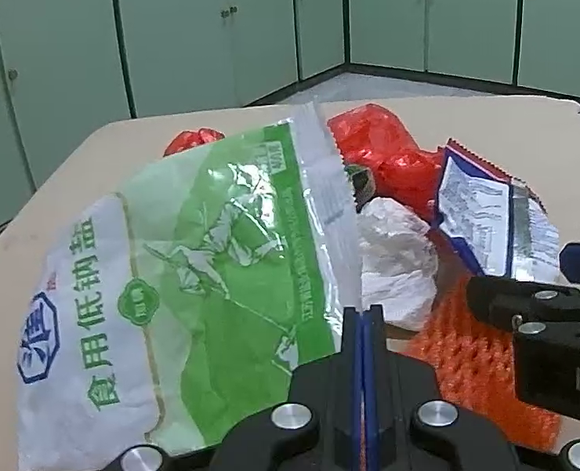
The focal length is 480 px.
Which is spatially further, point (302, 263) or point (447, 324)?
point (447, 324)

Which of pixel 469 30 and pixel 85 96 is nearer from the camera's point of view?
pixel 85 96

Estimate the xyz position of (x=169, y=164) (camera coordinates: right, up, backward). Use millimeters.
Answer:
(-48, 27, -183)

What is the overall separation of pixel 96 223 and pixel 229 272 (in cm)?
6.5

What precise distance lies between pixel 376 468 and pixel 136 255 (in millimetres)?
124

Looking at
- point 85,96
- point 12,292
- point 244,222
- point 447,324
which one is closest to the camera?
point 244,222

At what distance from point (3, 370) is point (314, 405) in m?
0.213

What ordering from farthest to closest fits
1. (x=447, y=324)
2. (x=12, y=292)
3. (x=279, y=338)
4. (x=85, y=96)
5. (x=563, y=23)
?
(x=563, y=23) > (x=85, y=96) > (x=12, y=292) > (x=447, y=324) > (x=279, y=338)

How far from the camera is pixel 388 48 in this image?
2.242 meters

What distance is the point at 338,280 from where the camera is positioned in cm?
14.5

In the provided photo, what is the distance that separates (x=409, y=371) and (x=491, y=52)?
2197 mm

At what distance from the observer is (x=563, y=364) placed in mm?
90

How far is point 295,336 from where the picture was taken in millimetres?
140

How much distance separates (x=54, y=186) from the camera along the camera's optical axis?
403mm

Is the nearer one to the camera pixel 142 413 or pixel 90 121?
pixel 142 413

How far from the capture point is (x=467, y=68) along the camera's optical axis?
6.685 ft

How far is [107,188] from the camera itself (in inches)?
15.10

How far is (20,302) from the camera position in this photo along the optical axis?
26.8 cm

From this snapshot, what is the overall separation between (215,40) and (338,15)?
0.858 m

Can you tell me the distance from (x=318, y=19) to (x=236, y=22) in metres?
0.566

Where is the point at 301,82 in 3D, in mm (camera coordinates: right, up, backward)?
(44, 722, -2200)

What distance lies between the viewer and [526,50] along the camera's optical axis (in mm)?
1811

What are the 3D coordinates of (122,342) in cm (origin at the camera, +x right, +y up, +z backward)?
(-6.0, -3.9, -16.2)
